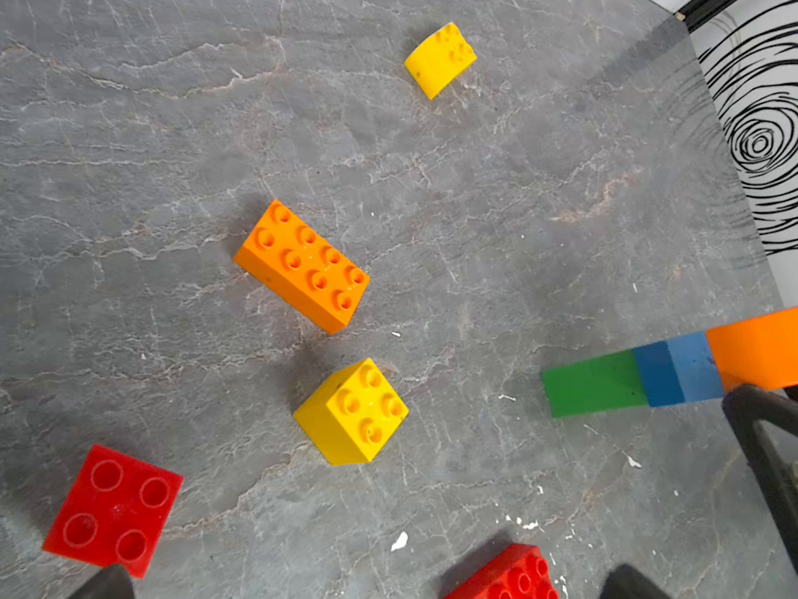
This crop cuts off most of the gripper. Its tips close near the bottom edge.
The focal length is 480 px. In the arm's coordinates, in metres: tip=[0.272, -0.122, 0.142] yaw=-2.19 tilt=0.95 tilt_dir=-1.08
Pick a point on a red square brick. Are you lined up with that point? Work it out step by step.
Red square brick: at (116, 511)
Going straight down, the gripper lands at: (202, 538)
Offset right in the image: about -0.038 m
Offset up in the image: about 0.011 m
Image right, in the arm's axes = (cos(yaw), sin(yaw)) = (cos(-2.19), sin(-2.19)) = (-0.580, -0.814)
Image up, in the arm's axes = (-sin(yaw), cos(yaw)) = (0.814, -0.580)
Move = offset right * image right + offset up * image up = -0.038 * (-0.580, -0.814) + 0.011 * (0.814, -0.580) = (0.031, 0.025) m
Target = tip + move = (0.272, -0.122) + (0.031, 0.025) = (0.303, -0.097) m
Length of the move = sqrt(0.031^2 + 0.025^2) = 0.040 m
Lined up (within 0.02 m)? 0.040 >= 0.02, so no
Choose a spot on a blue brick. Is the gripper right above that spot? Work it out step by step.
Blue brick: at (683, 367)
Going straight down, the gripper lands at: (202, 538)
Offset right in the image: about 0.206 m
Offset up in the image: about 0.071 m
Image right, in the arm's axes = (cos(yaw), sin(yaw)) = (cos(-2.19), sin(-2.19)) = (-0.580, -0.814)
Image up, in the arm's axes = (-sin(yaw), cos(yaw)) = (0.814, -0.580)
Move = offset right * image right + offset up * image up = 0.206 * (-0.580, -0.814) + 0.071 * (0.814, -0.580) = (-0.062, -0.209) m
Target = tip + move = (0.272, -0.122) + (-0.062, -0.209) = (0.210, -0.331) m
Length of the move = sqrt((-0.062)^2 + (-0.209)^2) = 0.218 m
Lined up (within 0.02 m)? 0.218 >= 0.02, so no
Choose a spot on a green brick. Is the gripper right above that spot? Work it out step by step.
Green brick: at (590, 385)
Going straight down, the gripper lands at: (202, 538)
Offset right in the image: about 0.219 m
Offset up in the image: about 0.075 m
Image right, in the arm's axes = (cos(yaw), sin(yaw)) = (cos(-2.19), sin(-2.19)) = (-0.580, -0.814)
Image up, in the arm's axes = (-sin(yaw), cos(yaw)) = (0.814, -0.580)
Move = offset right * image right + offset up * image up = 0.219 * (-0.580, -0.814) + 0.075 * (0.814, -0.580) = (-0.066, -0.222) m
Target = tip + move = (0.272, -0.122) + (-0.066, -0.222) = (0.206, -0.344) m
Length of the move = sqrt((-0.066)^2 + (-0.222)^2) = 0.232 m
Lined up (within 0.02 m)? 0.232 >= 0.02, so no
